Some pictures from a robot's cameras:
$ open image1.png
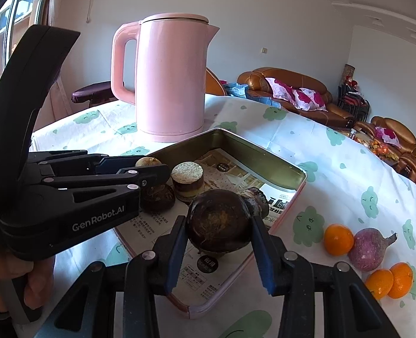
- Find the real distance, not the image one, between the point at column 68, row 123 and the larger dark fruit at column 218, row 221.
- Around 40.7 cm, point to point.
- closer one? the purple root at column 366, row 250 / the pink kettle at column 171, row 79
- The purple root.
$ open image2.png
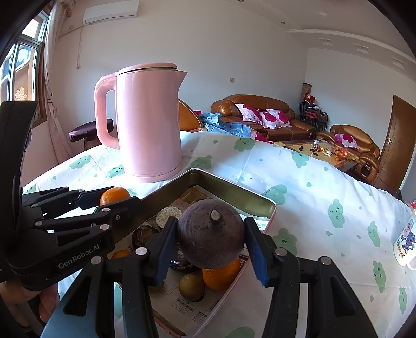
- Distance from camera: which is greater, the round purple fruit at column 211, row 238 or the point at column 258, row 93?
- The point at column 258, row 93, by depth.
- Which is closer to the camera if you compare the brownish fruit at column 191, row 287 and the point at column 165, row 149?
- The brownish fruit at column 191, row 287 is closer.
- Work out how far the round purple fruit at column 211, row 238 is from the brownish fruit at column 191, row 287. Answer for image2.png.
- Roughly 7.8 cm in a straight line.
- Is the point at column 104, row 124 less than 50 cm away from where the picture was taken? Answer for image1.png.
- Yes
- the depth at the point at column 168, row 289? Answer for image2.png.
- 14.0 cm, roughly.
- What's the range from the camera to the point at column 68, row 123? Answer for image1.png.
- 31.4 cm from the camera.
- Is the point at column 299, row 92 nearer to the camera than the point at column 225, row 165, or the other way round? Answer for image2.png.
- The point at column 225, row 165 is in front.
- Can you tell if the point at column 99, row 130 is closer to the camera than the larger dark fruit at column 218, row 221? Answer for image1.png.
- No
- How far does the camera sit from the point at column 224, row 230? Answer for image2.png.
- That's 9.4 cm.
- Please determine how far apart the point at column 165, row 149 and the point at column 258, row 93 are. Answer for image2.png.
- About 319.6 cm apart.
